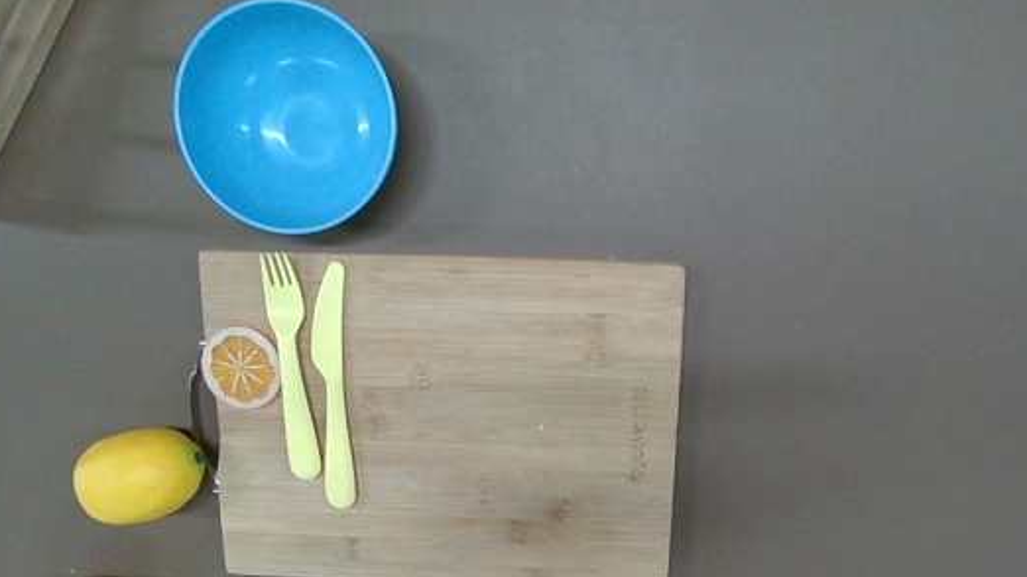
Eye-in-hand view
Q: Edge to edge, how wide is the orange slice? Give it in cm.
A: 5.4 cm
Q: Let me check the distance from the orange slice at (241, 357) to the cutting board at (516, 383). Give it in cm.
A: 19.4 cm
Q: camera to the cutting board distance pls
Give it in cm.
A: 53.3 cm
